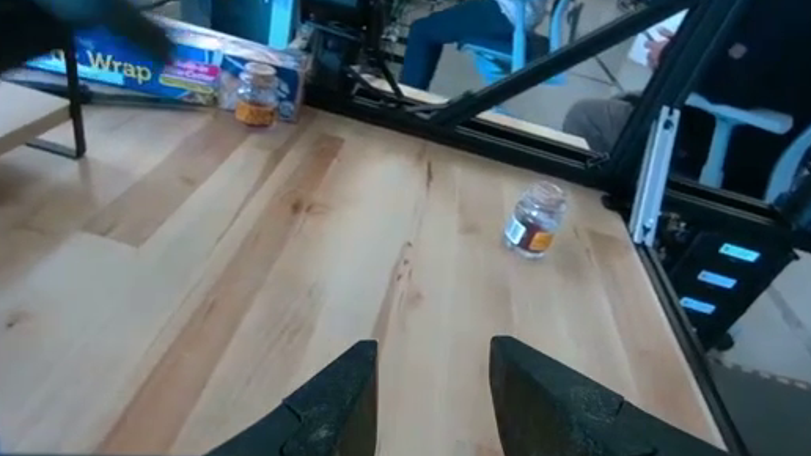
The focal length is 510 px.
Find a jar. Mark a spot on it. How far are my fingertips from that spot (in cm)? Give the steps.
Where the fingertips would meet: at (429, 361), depth ~ 11.0 cm
Jar: at (538, 216), depth ~ 43.3 cm
Ahead = object depth - fingertip depth = 43.3 - 11.0 = 32.3 cm
Right of the fingertips ~ 12.3 cm
Down from the fingertips ~ -6.7 cm
Straight-line distance = sqrt(ahead**2 + right**2 + down**2) = sqrt(32.3**2 + 12.3**2 + (-6.7)**2) = 35.2 cm
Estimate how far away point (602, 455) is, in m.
0.060
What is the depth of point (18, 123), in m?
0.344
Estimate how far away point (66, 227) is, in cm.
34.0
